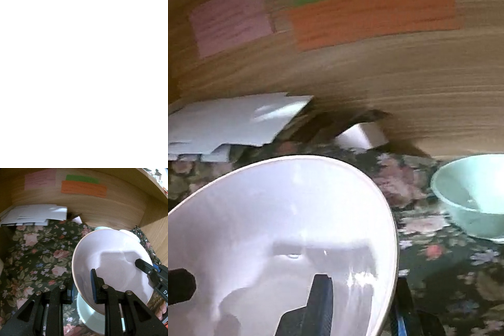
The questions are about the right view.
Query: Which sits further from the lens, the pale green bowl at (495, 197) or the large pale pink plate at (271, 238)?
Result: The pale green bowl, by depth.
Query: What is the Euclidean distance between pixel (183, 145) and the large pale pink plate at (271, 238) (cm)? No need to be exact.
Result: About 23 cm apart.
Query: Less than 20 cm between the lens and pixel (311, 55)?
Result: No.
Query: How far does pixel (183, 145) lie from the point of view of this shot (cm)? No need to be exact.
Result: 35 cm, roughly.
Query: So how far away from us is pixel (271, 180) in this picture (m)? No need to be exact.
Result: Maybe 0.19 m.
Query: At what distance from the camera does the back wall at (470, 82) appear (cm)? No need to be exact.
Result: Somewhere near 35 cm.
